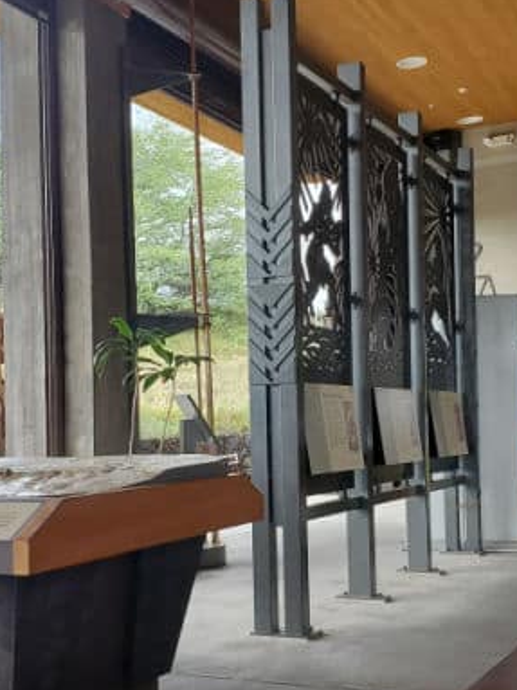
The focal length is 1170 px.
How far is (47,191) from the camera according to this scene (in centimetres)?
697

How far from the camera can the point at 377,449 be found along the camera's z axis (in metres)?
6.04

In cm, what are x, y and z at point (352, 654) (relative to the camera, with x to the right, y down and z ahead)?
(37, 122, 455)

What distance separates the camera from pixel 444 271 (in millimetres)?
7847

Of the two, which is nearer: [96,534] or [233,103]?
[96,534]

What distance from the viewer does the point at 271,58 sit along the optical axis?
17.3ft

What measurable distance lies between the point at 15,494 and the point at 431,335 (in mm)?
4987

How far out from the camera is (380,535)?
8874mm

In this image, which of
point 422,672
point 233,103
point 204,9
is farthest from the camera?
point 233,103

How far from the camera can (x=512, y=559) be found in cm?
734

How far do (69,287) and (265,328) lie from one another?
84.8 inches

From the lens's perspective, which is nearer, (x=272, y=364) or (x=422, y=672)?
(x=422, y=672)

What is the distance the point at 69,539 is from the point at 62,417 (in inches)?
162

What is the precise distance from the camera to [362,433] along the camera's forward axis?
586cm

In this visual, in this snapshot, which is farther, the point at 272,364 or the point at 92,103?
the point at 92,103

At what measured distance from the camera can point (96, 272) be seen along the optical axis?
698 cm

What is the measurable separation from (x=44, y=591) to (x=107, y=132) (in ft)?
15.0

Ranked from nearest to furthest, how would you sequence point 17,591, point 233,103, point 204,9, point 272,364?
point 17,591 → point 272,364 → point 204,9 → point 233,103

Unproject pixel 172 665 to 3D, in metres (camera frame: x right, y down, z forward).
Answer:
(-0.29, 1.08, 3.91)

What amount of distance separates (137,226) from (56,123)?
1.43 meters

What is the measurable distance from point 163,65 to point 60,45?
1557 mm

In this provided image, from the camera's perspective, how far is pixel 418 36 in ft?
31.9

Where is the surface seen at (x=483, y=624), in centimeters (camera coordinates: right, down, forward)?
(100, 124, 516)
